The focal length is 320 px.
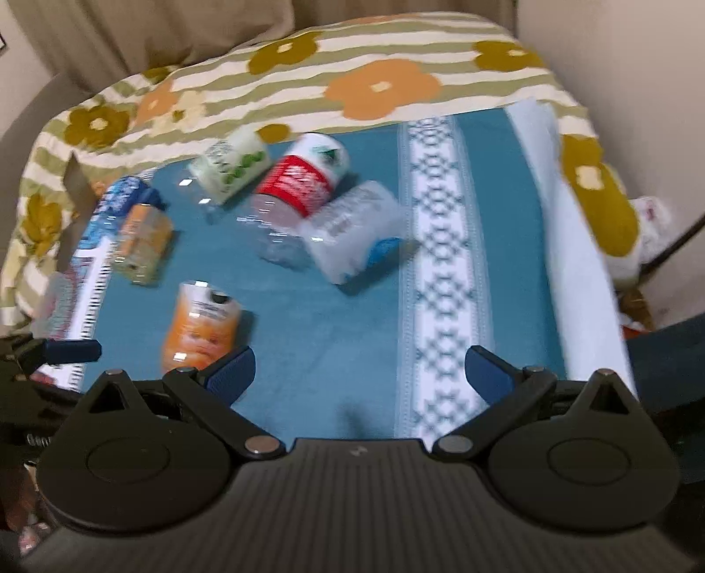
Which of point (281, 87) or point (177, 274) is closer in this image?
point (177, 274)

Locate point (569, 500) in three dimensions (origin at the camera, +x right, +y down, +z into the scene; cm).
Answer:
(3.4, 3.7, 3.5)

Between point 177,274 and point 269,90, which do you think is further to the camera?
point 269,90

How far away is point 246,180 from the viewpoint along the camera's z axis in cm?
34.6

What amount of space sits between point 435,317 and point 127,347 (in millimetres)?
326

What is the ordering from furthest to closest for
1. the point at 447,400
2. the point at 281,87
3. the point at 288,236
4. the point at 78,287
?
the point at 281,87
the point at 78,287
the point at 288,236
the point at 447,400

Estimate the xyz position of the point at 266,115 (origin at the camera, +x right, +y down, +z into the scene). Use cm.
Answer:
(-23.2, -39.6, 75.2)

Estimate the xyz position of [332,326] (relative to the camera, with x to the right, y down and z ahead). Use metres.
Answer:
(-0.021, 0.046, 0.267)

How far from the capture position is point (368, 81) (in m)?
0.736

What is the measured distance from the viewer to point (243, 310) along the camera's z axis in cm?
29.0

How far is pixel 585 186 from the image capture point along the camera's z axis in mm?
392

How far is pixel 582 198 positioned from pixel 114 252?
1.994ft

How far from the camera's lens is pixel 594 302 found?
0.591ft

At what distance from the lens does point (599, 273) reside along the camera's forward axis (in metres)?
0.185

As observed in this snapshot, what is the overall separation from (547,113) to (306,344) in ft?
1.158

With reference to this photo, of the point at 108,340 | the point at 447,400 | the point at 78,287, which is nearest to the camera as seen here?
the point at 447,400

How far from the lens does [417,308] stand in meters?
0.260

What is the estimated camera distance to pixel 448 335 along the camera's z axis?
245 millimetres

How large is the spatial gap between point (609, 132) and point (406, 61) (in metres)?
0.583

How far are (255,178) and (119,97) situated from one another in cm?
134.8

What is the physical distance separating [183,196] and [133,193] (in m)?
0.072

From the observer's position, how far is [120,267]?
11.68 inches

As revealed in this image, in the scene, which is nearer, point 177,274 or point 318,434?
point 318,434
